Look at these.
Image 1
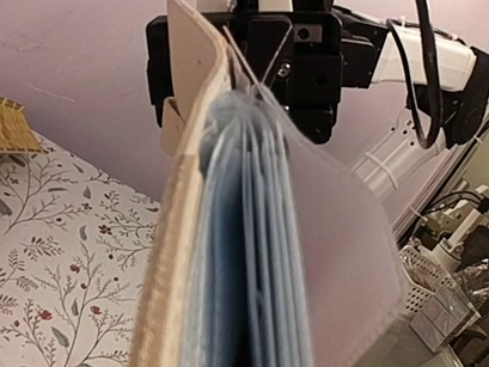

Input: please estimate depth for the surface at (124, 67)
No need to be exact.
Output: 63 cm
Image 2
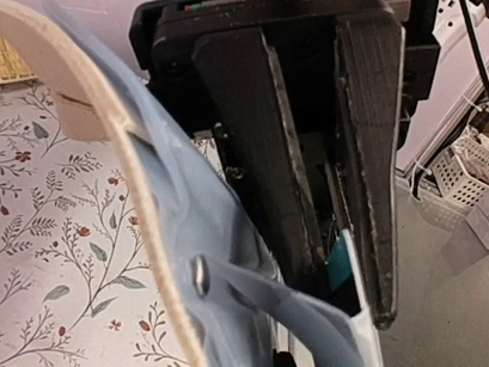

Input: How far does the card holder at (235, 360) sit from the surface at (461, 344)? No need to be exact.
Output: 52 cm
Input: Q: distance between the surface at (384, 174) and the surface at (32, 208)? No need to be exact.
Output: 36 cm
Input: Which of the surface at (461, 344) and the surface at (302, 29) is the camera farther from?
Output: The surface at (461, 344)
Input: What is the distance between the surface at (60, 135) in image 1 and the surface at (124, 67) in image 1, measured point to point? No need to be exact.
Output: 17 cm
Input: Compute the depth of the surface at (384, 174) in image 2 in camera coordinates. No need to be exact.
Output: 9 cm
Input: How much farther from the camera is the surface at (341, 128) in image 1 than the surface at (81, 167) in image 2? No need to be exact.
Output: 25 cm
